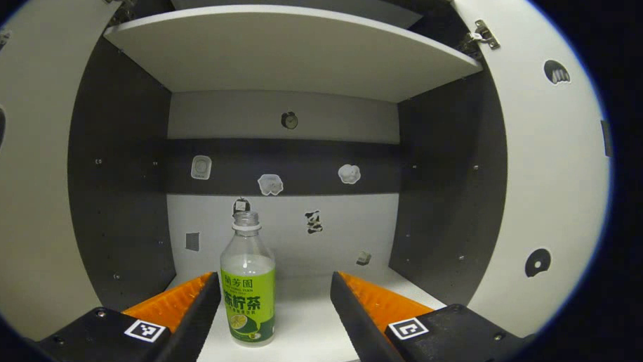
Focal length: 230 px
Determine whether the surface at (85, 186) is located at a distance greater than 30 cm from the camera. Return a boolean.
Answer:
False
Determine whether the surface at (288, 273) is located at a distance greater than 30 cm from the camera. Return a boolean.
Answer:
True
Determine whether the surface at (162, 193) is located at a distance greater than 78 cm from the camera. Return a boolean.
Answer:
False
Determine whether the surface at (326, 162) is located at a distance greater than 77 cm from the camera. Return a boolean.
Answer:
False
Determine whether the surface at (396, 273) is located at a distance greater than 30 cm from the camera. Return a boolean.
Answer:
True
